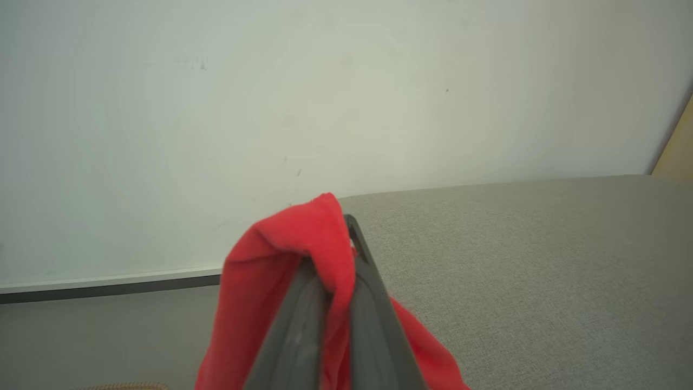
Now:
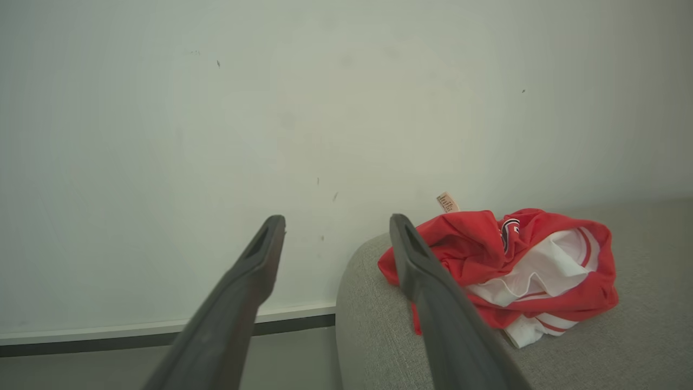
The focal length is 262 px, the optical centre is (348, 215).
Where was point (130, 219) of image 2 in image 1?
[149, 189]
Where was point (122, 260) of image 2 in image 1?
[142, 222]
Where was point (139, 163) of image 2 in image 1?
[156, 146]
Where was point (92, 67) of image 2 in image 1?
[119, 74]
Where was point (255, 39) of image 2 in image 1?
[242, 53]
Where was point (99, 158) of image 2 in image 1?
[125, 142]
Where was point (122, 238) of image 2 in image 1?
[142, 204]
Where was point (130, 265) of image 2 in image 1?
[149, 225]
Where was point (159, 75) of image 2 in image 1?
[170, 80]
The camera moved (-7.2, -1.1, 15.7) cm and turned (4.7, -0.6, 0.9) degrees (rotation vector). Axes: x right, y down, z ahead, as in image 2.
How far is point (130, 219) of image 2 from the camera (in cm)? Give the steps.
In image 1: (149, 189)
Lens distortion: too large to triangulate
Depth by eye ≈ 47.6 cm
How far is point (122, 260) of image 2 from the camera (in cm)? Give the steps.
In image 1: (142, 222)
Lens distortion: too large to triangulate
Depth by eye ≈ 50.4 cm
